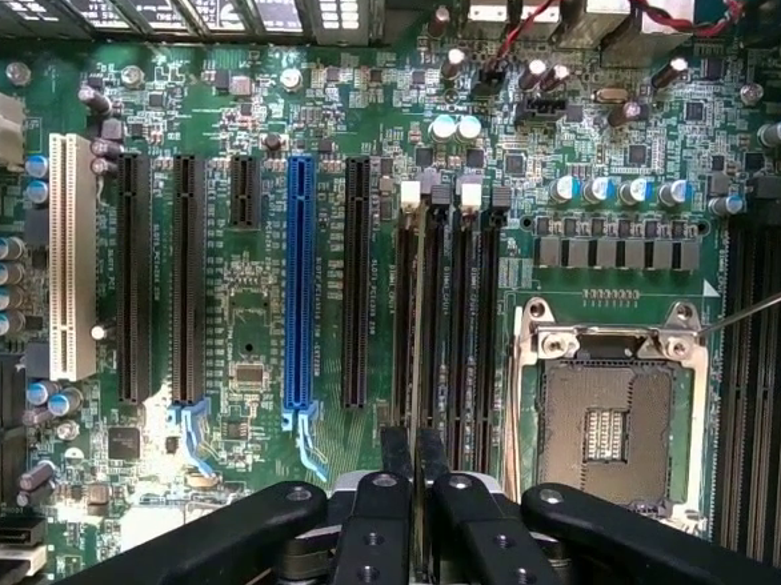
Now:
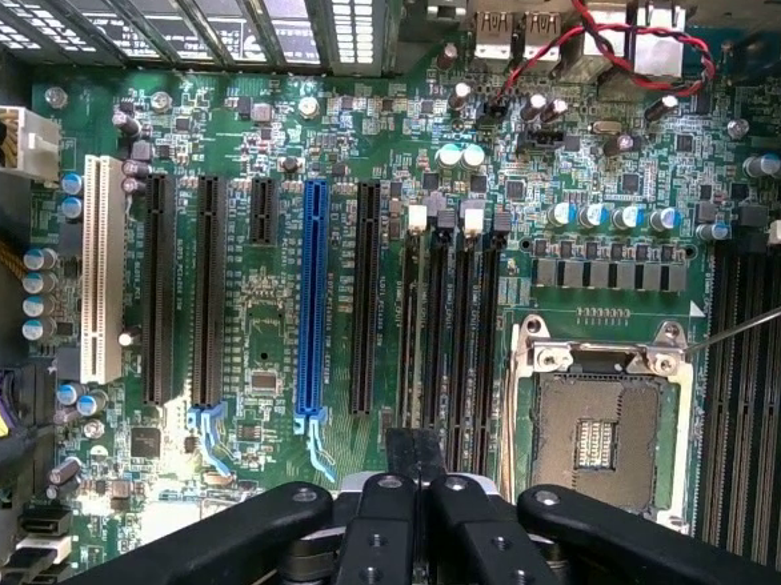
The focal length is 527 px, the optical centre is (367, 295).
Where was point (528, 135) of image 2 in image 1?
[527, 104]
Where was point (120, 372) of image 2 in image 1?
[95, 368]
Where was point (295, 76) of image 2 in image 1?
[276, 47]
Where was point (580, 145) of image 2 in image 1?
[583, 115]
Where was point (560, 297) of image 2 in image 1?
[565, 279]
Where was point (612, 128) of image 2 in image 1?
[617, 96]
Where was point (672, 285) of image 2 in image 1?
[684, 263]
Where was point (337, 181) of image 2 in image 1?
[324, 159]
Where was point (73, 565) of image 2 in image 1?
[49, 576]
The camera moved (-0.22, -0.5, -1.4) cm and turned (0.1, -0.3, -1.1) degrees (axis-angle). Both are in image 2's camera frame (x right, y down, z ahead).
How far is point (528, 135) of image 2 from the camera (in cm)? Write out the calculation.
In image 1: (527, 104)
Lens distortion: small
Without the rotation = (527, 104) rotated by (-0.1, 0.3, 1.1) degrees = (534, 108)
Disparity in y = 108 − 135 = -27 px
Pixels from centre = 108 − 295 = -187 px
Depth = (focal length × move down − pixels from centre × move ahead) / disparity = (527 × (-0.5) − (-187) × (-1.4)) / (-27) = (-263.5 − 261.8) / (-27) = -525.3 / (-27) = 19.5 cm
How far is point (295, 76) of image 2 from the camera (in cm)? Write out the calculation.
In image 1: (276, 47)
Lens distortion: small
Without the rotation = (276, 47) rotated by (-0.1, 0.3, 1.1) degrees = (284, 47)
Disparity in y = 47 − 76 = -29 px
Pixels from centre = 47 − 295 = -248 px
Depth = (focal length × move down − pixels from centre × move ahead) / disparity = (527 × (-0.5) − (-248) × (-1.4)) / (-29) = (-263.5 − 347.2) / (-29) = -610.7 / (-29) = 21.1 cm
